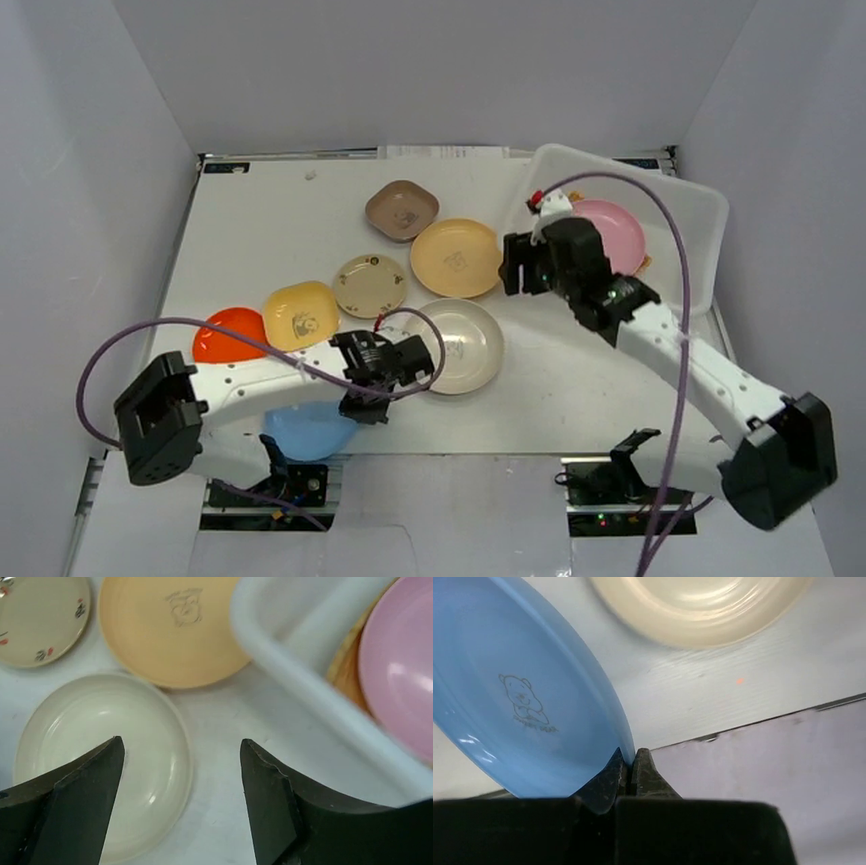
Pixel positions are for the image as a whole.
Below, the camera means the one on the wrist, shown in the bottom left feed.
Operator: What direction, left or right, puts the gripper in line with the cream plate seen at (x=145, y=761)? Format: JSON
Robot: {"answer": "left"}
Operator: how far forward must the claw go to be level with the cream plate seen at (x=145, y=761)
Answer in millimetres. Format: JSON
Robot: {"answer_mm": 79}
